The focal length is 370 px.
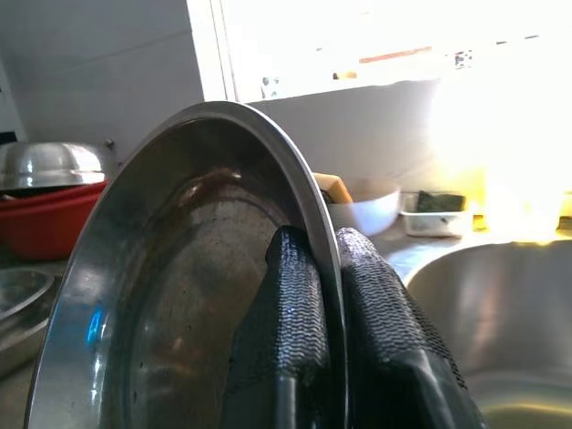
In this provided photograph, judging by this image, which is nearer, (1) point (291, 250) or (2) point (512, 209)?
(1) point (291, 250)

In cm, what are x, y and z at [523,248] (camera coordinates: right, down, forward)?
(26.8, 3.8, 41.6)

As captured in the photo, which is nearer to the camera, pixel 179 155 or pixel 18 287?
pixel 179 155

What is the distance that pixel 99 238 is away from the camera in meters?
0.20

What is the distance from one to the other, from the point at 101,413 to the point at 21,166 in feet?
1.74

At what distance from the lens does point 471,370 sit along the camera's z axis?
0.43 meters

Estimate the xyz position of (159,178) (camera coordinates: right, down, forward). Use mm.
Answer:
(-63, -18, 186)

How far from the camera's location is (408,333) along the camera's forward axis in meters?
0.06

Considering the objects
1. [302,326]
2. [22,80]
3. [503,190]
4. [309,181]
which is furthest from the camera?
[22,80]

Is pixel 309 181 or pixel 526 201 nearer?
pixel 309 181

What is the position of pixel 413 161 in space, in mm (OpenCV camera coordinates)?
(182, -76, 526)

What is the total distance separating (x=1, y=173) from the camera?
56.9 cm

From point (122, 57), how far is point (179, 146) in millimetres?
713

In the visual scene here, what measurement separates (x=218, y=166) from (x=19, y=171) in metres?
0.56

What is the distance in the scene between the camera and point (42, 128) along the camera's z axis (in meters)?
0.92

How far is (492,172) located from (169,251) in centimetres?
40.7

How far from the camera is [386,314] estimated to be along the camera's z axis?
0.208ft

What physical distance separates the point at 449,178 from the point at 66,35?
0.84 metres

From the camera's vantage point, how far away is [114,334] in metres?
0.20

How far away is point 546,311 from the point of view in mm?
424

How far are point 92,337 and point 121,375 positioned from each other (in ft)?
0.09

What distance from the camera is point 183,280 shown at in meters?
0.18

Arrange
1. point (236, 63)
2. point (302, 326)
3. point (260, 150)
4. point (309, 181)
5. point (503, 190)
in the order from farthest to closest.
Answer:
point (236, 63) → point (503, 190) → point (260, 150) → point (309, 181) → point (302, 326)
